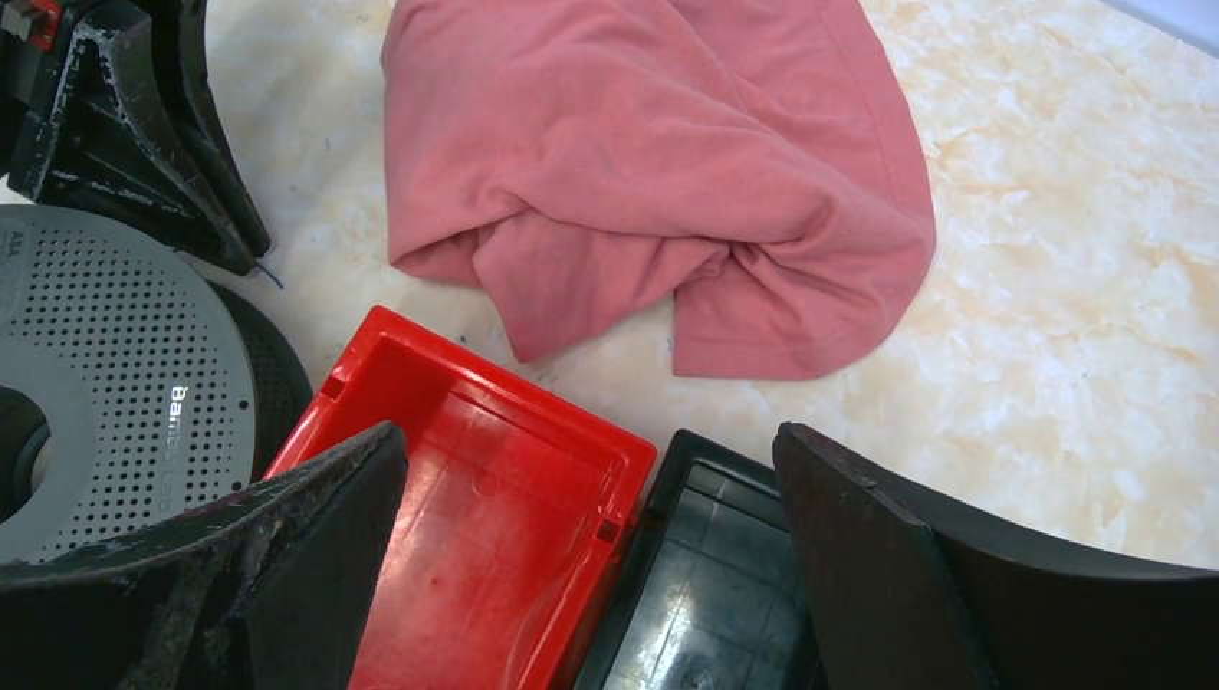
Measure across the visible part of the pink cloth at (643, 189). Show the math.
Actual span ≈ 29.0 cm
Edges: (388, 189), (929, 189)
Apparent span = 929 - 388 = 541 px
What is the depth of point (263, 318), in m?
0.305
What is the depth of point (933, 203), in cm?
34.9
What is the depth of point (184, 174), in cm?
24.5
